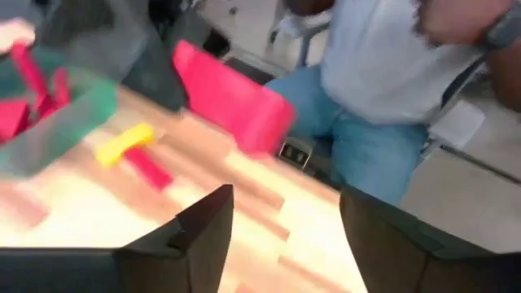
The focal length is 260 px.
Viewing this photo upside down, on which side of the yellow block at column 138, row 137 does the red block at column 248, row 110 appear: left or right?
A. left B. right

A. left

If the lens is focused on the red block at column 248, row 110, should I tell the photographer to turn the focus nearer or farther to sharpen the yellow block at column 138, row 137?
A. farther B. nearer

A. farther

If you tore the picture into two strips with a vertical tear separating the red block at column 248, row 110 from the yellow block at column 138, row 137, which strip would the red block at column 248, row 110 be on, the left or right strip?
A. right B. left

A. right

